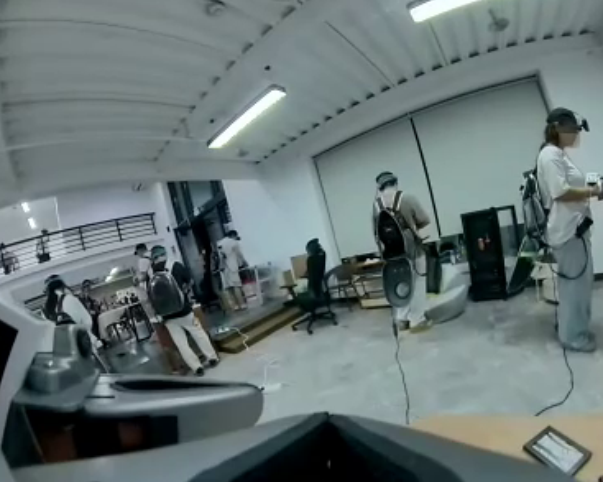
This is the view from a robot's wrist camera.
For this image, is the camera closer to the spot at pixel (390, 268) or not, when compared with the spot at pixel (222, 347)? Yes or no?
Yes
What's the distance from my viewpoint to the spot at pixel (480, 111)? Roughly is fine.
About 2.6 m from the camera.
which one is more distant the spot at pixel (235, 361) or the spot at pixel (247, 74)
My answer is the spot at pixel (235, 361).
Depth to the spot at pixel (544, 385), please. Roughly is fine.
The depth is 0.8 m.
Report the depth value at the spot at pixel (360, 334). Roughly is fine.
Roughly 2.5 m.
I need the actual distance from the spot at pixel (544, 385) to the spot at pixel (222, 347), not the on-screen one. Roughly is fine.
I get 3.4 m.
